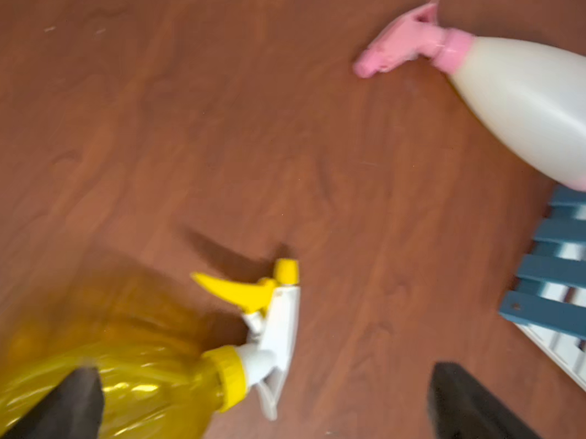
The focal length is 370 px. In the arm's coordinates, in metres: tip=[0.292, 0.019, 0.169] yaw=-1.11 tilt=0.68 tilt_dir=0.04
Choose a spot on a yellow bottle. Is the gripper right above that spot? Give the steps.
Yellow bottle: pixel (165, 384)
Going straight down, the gripper lands at: (195, 286)
Error right in the picture ≈ -0.020 m
Error up in the picture ≈ -0.036 m
Picture right, in the arm's axes = (cos(yaw), sin(yaw)) = (cos(-1.11), sin(-1.11)) = (0.445, -0.896)
Picture up, in the arm's axes = (-sin(yaw), cos(yaw)) = (0.896, 0.445)
Move = error right · picture right + error up · picture up = -0.020 · (0.445, -0.896) + (-0.036) · (0.896, 0.445) = (-0.041, 0.002) m
New position = tip + move = (0.292, 0.019) + (-0.041, 0.002) = (0.251, 0.021) m
Length of the move = √((-0.041)² + 0.002²) = 0.041 m
Lined up (within 0.02 m)? 0.041 ≥ 0.02, so no
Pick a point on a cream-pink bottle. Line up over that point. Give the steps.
Cream-pink bottle: pixel (576, 118)
Going straight down, the gripper lands at: (195, 286)
Error right in the picture ≈ 0.254 m
Error up in the picture ≈ 0.104 m
Picture right, in the arm's axes = (cos(yaw), sin(yaw)) = (cos(-1.11), sin(-1.11)) = (0.445, -0.896)
Picture up, in the arm's axes = (-sin(yaw), cos(yaw)) = (0.896, 0.445)
Move = error right · picture right + error up · picture up = 0.254 · (0.445, -0.896) + 0.104 · (0.896, 0.445) = (0.206, -0.181) m
New position = tip + move = (0.292, 0.019) + (0.206, -0.181) = (0.498, -0.162) m
Length of the move = √(0.206² + (-0.181)²) = 0.274 m
Already lined up (within 0.02 m)? 0.274 ≥ 0.02, so no
